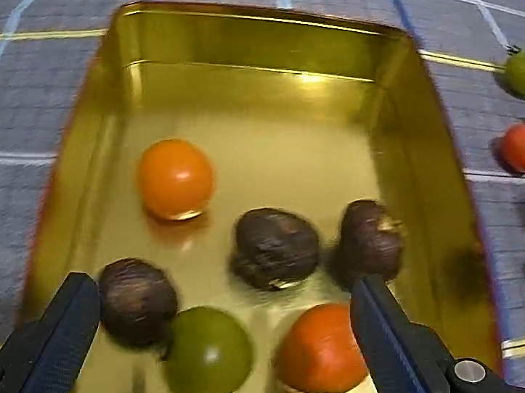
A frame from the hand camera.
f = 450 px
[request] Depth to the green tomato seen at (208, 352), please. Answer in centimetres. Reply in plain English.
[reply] From the lens, the green tomato seen at (208, 352) is about 14.8 cm away.
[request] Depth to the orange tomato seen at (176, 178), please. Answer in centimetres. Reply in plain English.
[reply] From the lens, the orange tomato seen at (176, 178) is about 19.5 cm away.
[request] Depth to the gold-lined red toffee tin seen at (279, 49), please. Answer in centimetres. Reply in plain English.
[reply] From the lens, the gold-lined red toffee tin seen at (279, 49) is about 26.5 cm away.
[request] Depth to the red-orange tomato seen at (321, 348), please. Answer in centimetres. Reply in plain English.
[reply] From the lens, the red-orange tomato seen at (321, 348) is about 15.3 cm away.
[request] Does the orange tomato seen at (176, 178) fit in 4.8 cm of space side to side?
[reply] yep
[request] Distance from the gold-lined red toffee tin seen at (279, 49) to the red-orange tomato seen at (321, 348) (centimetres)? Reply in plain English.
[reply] The 3D distance between the red-orange tomato seen at (321, 348) and the gold-lined red toffee tin seen at (279, 49) comes to 17.8 cm.
